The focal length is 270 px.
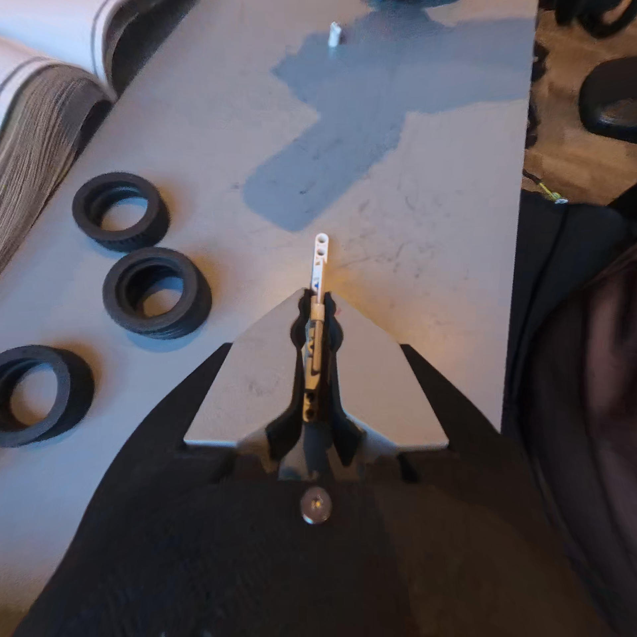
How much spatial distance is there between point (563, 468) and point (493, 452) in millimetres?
227

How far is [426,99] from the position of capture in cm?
20.1

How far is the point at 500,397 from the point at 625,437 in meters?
0.10

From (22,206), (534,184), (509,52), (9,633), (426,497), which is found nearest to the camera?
(426,497)

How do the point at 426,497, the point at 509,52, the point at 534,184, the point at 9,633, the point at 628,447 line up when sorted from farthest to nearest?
1. the point at 534,184
2. the point at 509,52
3. the point at 628,447
4. the point at 9,633
5. the point at 426,497

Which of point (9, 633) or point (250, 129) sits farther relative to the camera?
point (250, 129)

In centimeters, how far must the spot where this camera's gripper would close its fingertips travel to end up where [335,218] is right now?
5.2

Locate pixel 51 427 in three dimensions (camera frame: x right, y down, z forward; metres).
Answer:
(-0.113, 0.046, 0.113)

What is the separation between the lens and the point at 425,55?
0.21 metres

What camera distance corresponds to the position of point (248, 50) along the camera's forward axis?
0.635ft

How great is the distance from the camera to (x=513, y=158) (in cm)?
19.6

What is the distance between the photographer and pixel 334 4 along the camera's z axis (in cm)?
21.4

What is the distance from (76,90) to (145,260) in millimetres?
111

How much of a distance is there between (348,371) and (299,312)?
0.04 m

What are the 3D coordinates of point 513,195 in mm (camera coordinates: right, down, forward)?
(137, -86, 188)

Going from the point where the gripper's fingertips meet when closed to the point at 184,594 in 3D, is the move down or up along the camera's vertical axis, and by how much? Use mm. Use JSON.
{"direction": "down", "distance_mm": 56}

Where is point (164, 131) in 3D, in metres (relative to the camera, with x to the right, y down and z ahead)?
(-0.098, -0.119, 0.170)

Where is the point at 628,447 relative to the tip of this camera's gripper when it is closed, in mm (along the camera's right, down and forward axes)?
(197, 97, 17)

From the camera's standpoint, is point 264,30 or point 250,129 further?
point 264,30

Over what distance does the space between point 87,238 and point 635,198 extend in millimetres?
549

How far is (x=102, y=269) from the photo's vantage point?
146 mm

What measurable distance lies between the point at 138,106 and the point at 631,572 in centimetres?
45.6

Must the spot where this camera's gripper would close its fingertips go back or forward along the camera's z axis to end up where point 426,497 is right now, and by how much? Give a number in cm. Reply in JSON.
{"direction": "back", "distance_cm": 10.1}

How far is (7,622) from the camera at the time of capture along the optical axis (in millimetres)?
108

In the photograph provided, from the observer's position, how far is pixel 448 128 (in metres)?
0.20

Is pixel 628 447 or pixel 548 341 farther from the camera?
pixel 548 341

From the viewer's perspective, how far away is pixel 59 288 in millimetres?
141
